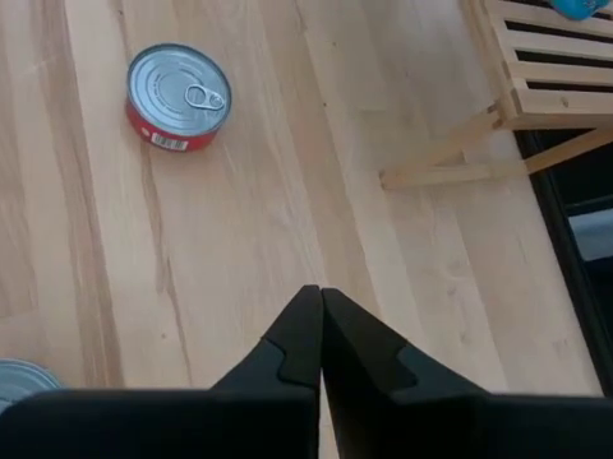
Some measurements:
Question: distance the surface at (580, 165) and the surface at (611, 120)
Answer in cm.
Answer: It comes to 113.2 centimetres.

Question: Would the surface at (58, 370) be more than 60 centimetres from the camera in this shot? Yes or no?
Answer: No

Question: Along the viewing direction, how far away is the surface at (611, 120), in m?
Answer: Around 0.382 metres.

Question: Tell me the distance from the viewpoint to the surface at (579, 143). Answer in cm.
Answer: About 50.6 centimetres.

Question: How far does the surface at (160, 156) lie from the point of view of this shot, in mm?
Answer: The depth is 346 millimetres.

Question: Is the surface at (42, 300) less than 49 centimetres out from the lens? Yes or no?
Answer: Yes

